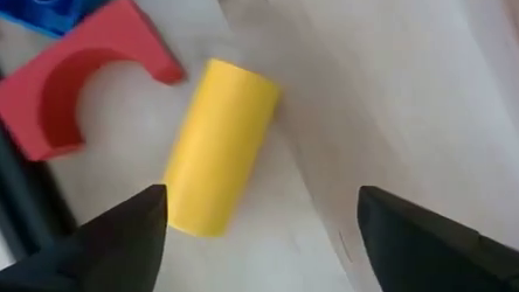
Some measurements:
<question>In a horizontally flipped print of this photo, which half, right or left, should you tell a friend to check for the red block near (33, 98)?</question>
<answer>Right.</answer>
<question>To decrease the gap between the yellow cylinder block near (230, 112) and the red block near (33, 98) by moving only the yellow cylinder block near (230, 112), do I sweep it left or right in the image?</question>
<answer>Left.</answer>
